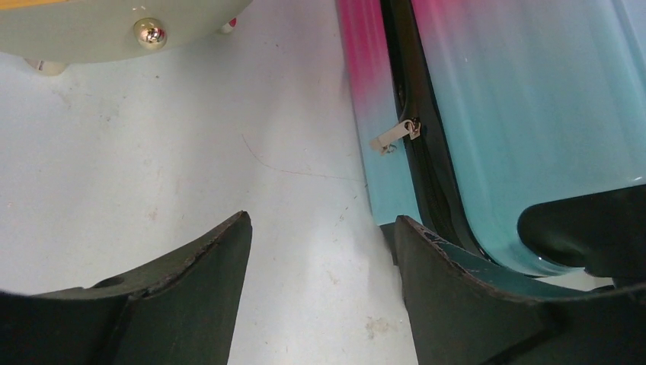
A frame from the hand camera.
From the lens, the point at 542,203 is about 0.174 meters away.
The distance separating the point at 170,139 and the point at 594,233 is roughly 0.309 meters.
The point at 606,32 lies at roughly 0.154 meters from the camera.
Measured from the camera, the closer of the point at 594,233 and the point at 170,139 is the point at 594,233.
